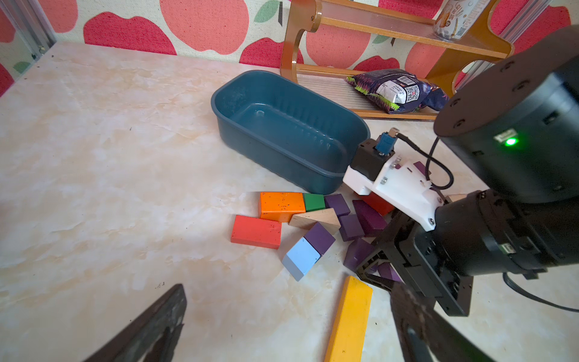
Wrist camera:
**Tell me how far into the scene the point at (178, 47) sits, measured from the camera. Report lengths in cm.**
49.1 centimetres

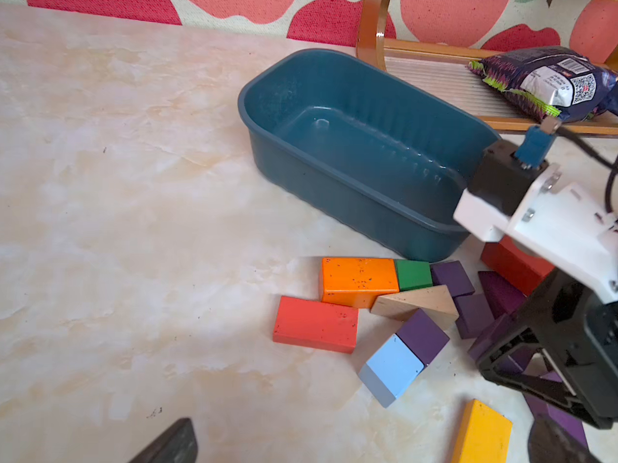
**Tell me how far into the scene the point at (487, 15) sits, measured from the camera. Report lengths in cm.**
52.5 centimetres

